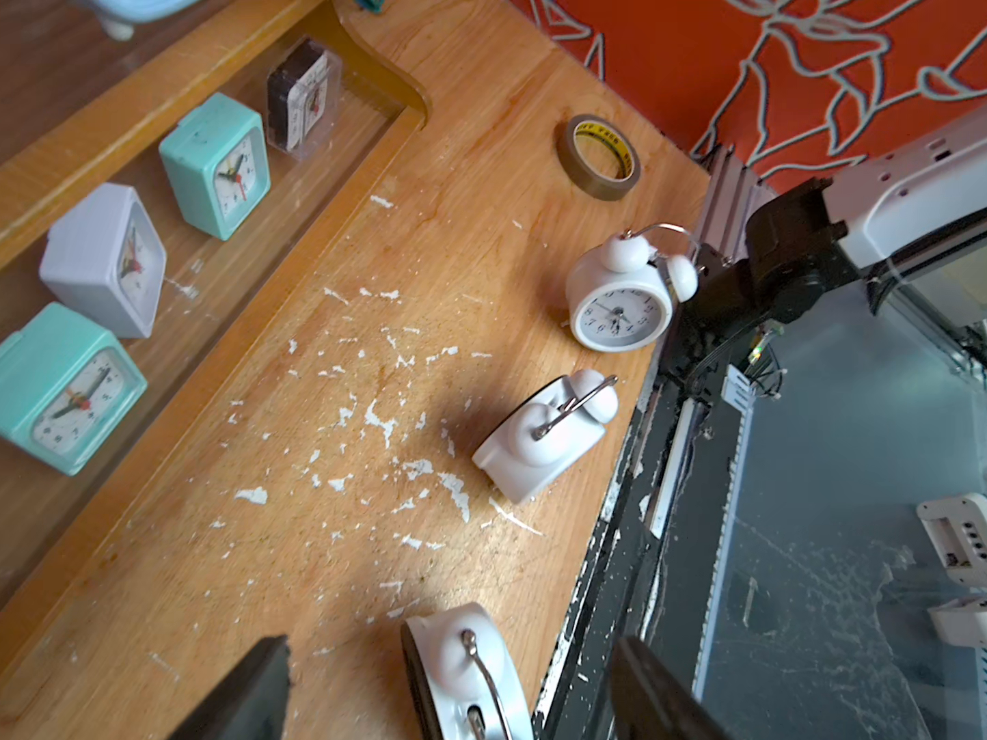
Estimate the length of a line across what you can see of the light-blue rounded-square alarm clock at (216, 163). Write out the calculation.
Actual size ≈ 7.3 cm
Endpoints: (180, 207), (259, 114)
Size in the image = √((259 - 180)² + (207 - 114)²) = 122 px
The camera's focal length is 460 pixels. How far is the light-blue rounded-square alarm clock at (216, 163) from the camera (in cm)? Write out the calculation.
Distance = focal length × actual size / size in the image = 460 × 7.3 / 122 = 27.5 cm
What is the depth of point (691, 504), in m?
0.412
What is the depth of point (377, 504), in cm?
31.5
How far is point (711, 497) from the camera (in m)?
0.423
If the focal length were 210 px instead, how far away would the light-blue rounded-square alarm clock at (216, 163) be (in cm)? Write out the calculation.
Distance = focal length × actual size / size in the image = 210 × 7.3 / 122 = 12.6 cm
